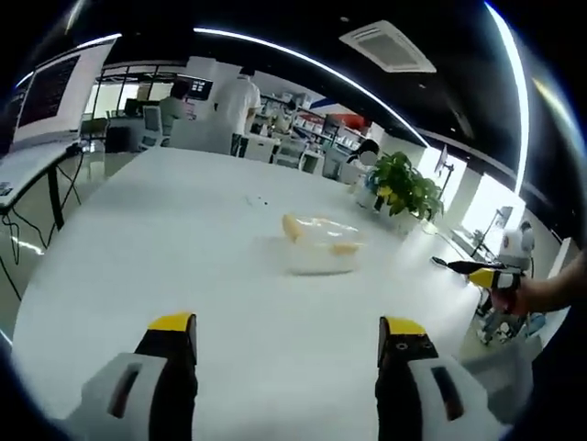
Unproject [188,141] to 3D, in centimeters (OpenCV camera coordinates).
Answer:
(-69.8, -59.0, 110.9)

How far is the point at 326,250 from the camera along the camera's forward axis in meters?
0.322

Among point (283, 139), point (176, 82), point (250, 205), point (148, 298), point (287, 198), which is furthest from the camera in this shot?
point (283, 139)

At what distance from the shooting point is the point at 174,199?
418mm

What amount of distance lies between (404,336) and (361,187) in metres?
0.985

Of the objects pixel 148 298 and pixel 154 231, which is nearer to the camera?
pixel 148 298

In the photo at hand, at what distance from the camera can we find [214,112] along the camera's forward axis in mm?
2089

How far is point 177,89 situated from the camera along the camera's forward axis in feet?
5.325

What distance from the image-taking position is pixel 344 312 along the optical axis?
29.1 cm

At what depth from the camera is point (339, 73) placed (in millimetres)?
3352

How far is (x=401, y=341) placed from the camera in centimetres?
6.8

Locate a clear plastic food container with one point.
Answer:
(320, 247)

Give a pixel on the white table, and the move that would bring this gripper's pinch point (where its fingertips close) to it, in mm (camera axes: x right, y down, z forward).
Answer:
[183, 266], offset (-160, 9, 137)

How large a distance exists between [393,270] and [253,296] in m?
0.391

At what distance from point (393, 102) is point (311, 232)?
572.2 cm

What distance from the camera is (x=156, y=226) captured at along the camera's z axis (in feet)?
1.024

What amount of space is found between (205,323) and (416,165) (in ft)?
24.077

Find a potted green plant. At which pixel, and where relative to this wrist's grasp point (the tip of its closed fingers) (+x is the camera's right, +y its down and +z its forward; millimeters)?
(403, 184), offset (465, -229, 560)

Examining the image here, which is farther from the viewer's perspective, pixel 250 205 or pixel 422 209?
pixel 422 209

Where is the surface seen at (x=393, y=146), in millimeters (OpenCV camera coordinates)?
(3967, -3134, 6257)
